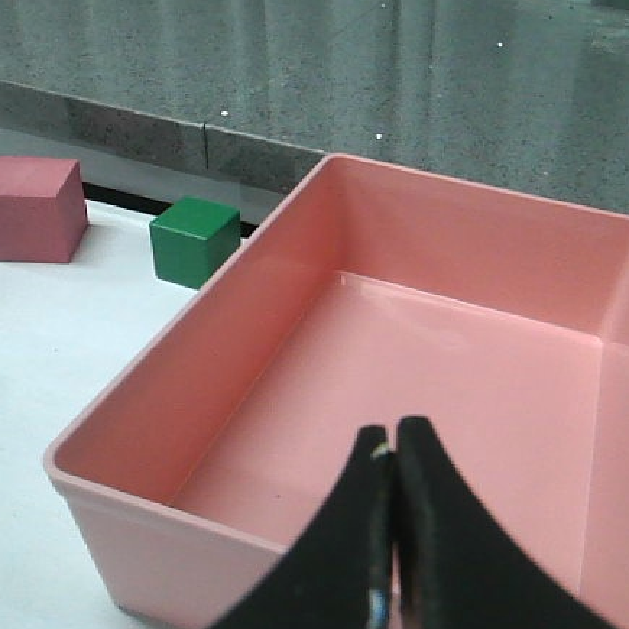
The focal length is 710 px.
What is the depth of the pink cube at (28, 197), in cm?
55.1
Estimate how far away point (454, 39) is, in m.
0.813
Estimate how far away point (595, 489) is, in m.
0.402
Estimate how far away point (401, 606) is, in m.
0.094
